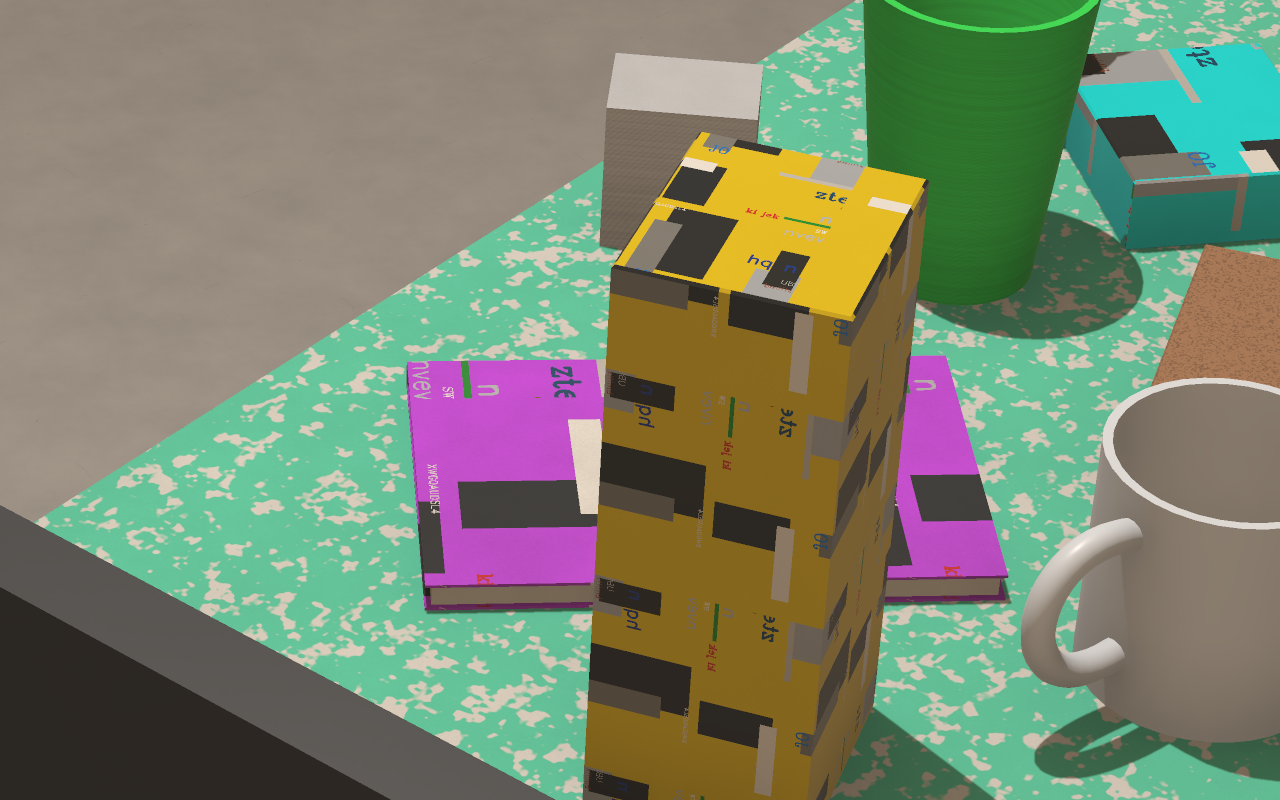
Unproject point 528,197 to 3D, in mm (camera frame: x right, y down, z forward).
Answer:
(-87, -158, 3049)

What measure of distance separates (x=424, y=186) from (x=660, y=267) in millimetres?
2076

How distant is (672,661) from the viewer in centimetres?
105.2

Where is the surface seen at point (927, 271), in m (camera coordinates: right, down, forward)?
(0.096, -0.043, 1.307)

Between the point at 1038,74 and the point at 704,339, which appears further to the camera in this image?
the point at 1038,74

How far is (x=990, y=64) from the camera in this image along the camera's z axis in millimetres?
1250

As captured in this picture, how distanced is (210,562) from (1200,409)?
0.977 ft

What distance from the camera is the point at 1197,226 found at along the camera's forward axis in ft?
4.422

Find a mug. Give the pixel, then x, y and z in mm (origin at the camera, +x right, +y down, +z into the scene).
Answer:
(1174, 569), at (150, 48, 1099)

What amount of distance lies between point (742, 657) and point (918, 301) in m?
0.297

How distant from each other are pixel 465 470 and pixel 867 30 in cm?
20.4

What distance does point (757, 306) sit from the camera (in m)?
0.982

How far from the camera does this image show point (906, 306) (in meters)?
1.042

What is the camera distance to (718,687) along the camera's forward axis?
105.2cm

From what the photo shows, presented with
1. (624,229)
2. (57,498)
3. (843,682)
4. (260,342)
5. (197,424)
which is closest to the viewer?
(843,682)

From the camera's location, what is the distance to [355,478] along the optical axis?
1214 millimetres

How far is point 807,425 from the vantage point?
0.997 meters

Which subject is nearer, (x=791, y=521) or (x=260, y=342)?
(x=791, y=521)
